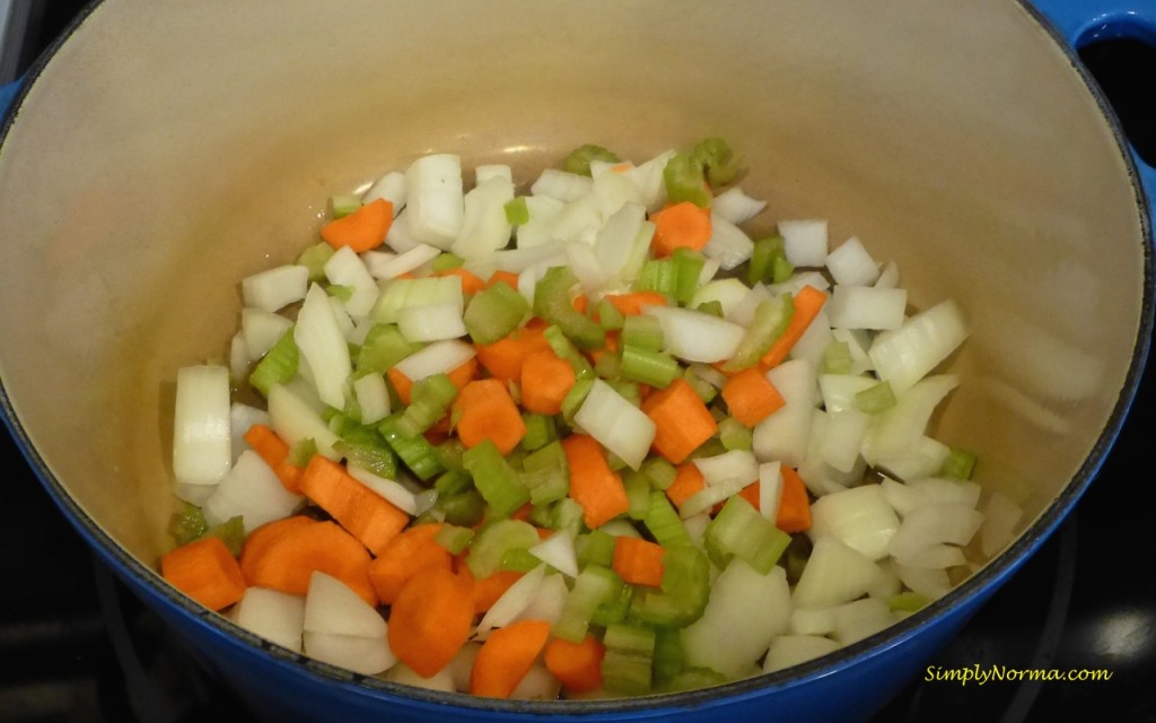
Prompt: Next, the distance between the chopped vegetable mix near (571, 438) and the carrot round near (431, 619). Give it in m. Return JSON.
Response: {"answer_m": 0.066}

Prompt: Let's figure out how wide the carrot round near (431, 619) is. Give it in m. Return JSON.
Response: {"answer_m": 0.024}

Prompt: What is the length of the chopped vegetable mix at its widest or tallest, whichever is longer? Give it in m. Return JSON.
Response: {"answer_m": 0.204}

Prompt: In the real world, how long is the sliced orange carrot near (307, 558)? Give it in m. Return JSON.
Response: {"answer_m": 0.031}

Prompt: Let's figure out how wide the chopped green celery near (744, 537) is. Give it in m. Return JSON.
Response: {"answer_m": 0.016}

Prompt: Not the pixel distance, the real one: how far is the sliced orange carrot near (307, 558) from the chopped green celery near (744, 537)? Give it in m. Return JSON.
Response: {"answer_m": 0.108}

